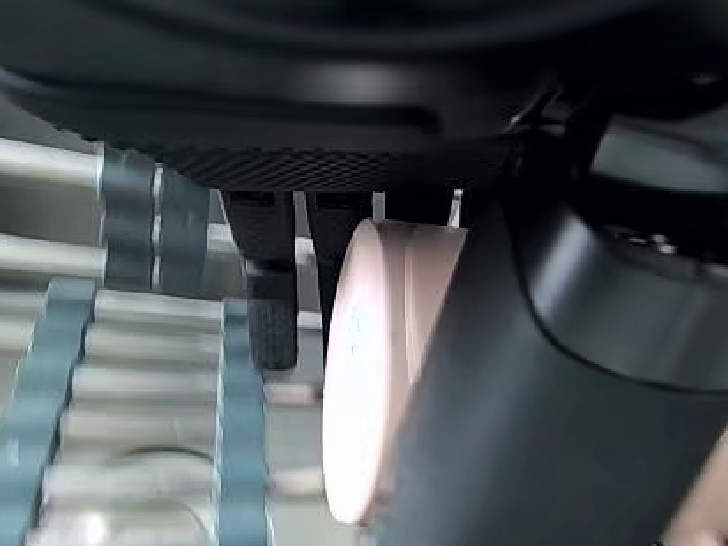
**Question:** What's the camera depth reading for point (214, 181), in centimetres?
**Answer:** 9.5 centimetres.

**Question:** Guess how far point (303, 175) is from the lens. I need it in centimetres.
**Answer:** 9.2 centimetres.

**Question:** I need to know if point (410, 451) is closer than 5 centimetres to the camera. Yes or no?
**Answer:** No.

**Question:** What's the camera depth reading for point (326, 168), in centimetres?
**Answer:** 8.6 centimetres.

